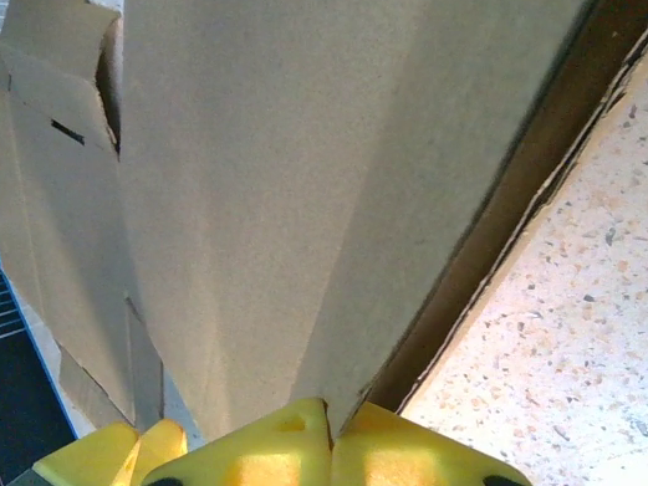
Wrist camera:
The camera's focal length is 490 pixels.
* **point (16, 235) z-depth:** 57.7 cm
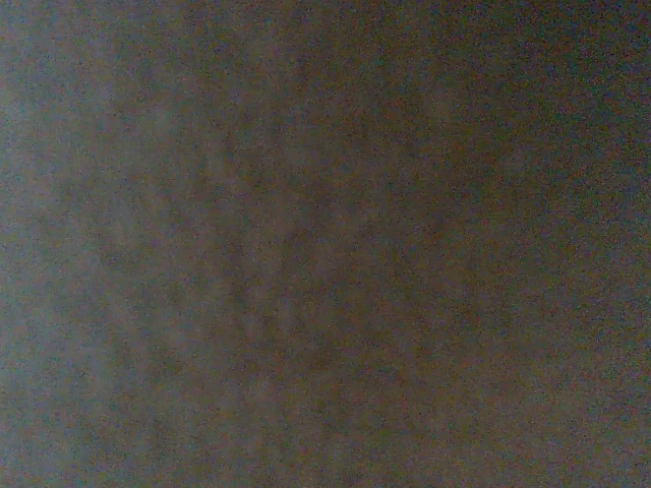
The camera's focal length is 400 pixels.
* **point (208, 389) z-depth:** 2.3 cm
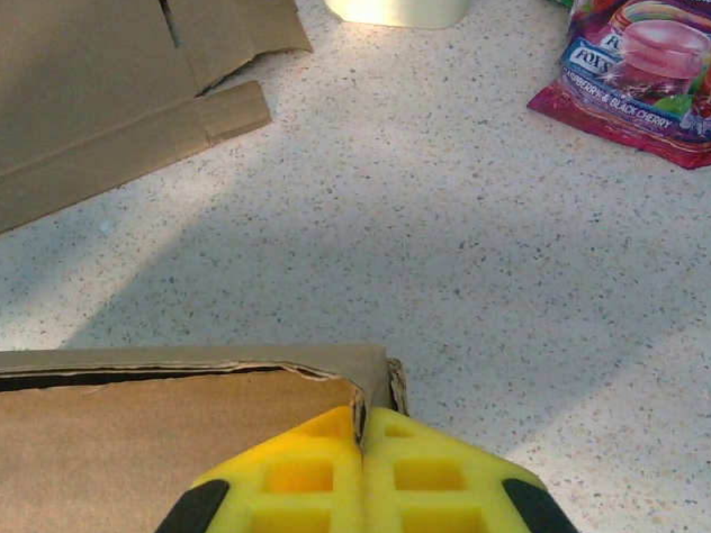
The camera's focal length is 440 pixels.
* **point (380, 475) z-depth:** 6.5 cm
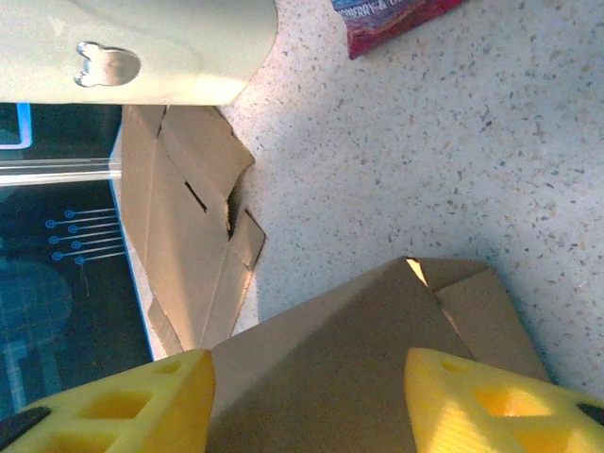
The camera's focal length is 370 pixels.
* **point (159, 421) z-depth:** 6.2 cm
